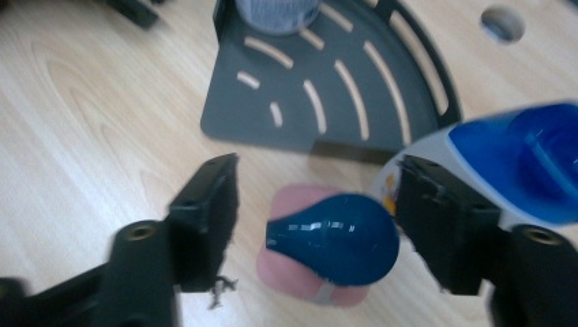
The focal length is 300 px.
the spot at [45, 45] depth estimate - 283 mm
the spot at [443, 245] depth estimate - 76 mm
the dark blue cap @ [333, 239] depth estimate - 114 mm
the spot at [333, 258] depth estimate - 115 mm
